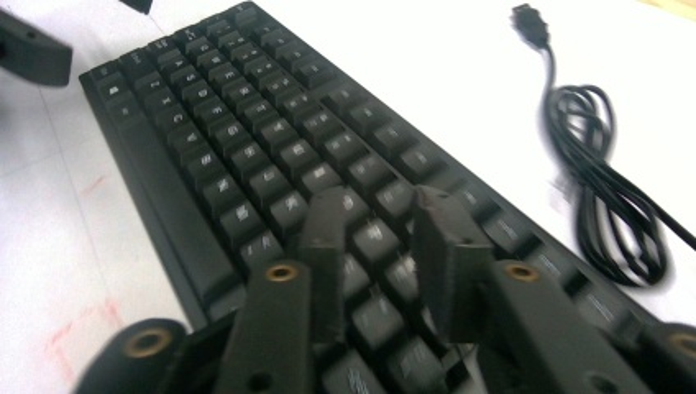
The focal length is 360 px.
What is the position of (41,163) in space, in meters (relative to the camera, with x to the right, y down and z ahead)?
(-0.172, -0.019, 0.200)

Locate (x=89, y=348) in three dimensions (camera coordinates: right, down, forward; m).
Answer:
(-0.102, 0.060, 0.140)

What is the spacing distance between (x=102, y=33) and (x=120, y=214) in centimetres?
18.5

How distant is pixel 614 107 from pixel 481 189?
0.12 m

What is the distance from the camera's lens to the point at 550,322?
0.06 metres

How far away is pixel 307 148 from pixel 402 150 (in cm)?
4.4

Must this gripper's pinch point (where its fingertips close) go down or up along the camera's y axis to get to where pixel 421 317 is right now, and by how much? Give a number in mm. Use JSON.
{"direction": "down", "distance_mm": 34}

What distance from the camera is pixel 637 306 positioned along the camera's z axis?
0.11m

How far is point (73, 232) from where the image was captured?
172 mm

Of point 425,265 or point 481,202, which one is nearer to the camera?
point 425,265

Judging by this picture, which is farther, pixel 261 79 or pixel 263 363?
pixel 261 79

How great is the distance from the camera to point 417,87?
21.9cm

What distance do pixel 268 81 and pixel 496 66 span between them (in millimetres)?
144

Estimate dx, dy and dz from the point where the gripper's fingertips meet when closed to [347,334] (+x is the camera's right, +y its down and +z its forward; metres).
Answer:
(-0.009, 0.040, 0.008)

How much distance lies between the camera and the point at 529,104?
0.21 metres

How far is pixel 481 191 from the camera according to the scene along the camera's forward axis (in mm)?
146

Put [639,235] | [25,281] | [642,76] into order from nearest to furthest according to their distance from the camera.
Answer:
[639,235], [25,281], [642,76]

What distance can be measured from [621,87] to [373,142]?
161mm

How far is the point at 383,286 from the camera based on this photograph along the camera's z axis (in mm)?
128

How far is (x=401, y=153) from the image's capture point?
0.532ft

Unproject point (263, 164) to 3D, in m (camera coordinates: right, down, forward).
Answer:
(-0.038, -0.014, 0.164)

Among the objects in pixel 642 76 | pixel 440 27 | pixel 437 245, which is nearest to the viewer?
pixel 437 245

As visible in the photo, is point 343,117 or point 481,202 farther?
point 343,117

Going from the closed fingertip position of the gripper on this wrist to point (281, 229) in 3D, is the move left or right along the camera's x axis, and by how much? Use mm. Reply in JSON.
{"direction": "left", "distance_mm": 35}

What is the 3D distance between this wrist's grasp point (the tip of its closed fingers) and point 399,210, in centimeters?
3.2

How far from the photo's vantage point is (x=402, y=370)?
0.362 ft
